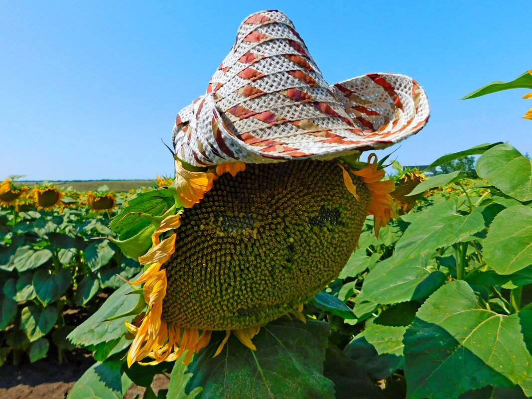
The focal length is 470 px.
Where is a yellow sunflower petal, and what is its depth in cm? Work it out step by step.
Location: (192, 185)
Edges: (178, 159), (197, 202)
Span in pixels = sqrt((197 - 178)^2 + (202 - 159)^2) = 47 px
True span ≈ 5.5 cm
Depth = focal length * true span / span in pixels = 470 * 5.5 / 47 = 55.0 cm
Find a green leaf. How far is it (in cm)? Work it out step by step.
Location: (437, 231)
Edges: (372, 271), (480, 213)
Span in pixels = sqrt((480 - 372)^2 + (271 - 213)^2) = 123 px
True span ≈ 22.5 cm
Depth = focal length * true span / span in pixels = 470 * 22.5 / 123 = 86.0 cm
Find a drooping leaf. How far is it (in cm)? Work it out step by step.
Location: (462, 154)
Edges: (425, 170), (501, 141)
Span in pixels = sqrt((501 - 425)^2 + (170 - 141)^2) = 81 px
True span ≈ 15.5 cm
Depth = focal length * true span / span in pixels = 470 * 15.5 / 81 = 89.9 cm
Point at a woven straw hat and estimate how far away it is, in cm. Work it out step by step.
Location: (291, 103)
Edges: (181, 110), (428, 103)
Span in pixels = sqrt((428 - 181)^2 + (110 - 103)^2) = 247 px
True span ≈ 30.6 cm
Depth = focal length * true span / span in pixels = 470 * 30.6 / 247 = 58.2 cm
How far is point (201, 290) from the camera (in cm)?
55.9
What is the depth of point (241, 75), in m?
0.582
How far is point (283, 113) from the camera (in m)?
0.567
